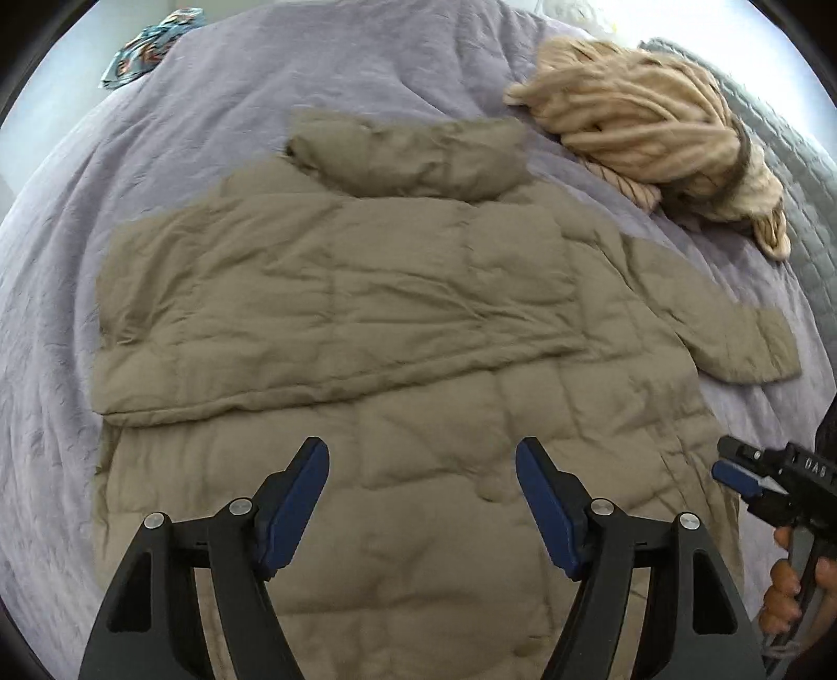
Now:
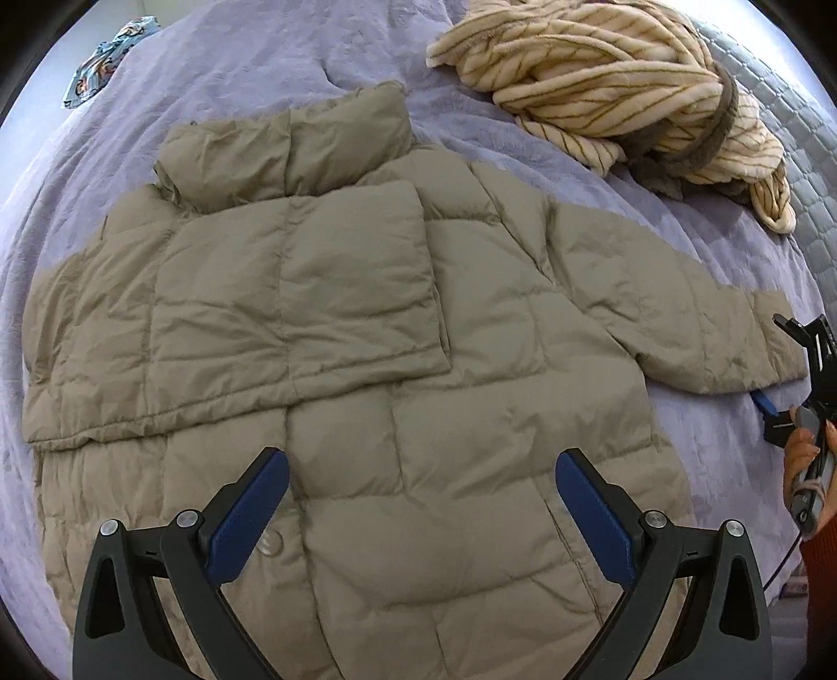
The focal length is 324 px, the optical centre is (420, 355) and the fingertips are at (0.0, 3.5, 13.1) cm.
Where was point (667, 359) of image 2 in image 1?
[707, 352]
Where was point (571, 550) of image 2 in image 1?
[674, 479]
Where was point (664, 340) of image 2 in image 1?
[704, 339]
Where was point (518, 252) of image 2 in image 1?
[613, 270]
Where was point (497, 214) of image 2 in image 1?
[596, 240]
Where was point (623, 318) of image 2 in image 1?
[678, 321]
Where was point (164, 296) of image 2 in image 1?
[348, 262]
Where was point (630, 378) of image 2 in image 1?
[689, 363]
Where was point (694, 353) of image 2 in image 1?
[722, 351]
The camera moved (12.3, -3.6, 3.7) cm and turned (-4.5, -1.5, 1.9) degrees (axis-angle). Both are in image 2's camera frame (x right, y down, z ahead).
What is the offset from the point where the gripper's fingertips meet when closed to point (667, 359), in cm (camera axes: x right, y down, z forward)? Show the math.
Same point in image 1: (707, 352)
Lens distortion: too large to triangulate
Depth by eye ≈ 20.3 cm
Right of the camera ≈ 19.7 cm
Down from the camera ≈ 0.3 cm
From the fingertips = (right, down, depth) − fingertips = (19.7, 0.3, 20.3) − (0.0, 3.5, 13.1) = (19.7, -3.2, 7.2) cm
Between the fingers? no
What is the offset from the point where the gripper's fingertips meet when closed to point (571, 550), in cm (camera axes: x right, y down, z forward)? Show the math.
Same point in image 1: (674, 479)
Lens distortion: too large to triangulate
Depth by eye ≈ 15.1 cm
Right of the camera ≈ 8.9 cm
Down from the camera ≈ 11.5 cm
From the fingertips = (right, down, depth) − fingertips = (8.9, 11.5, 15.1) − (0.0, 3.5, 13.1) = (8.9, 8.0, 2.0) cm
Between the fingers? no
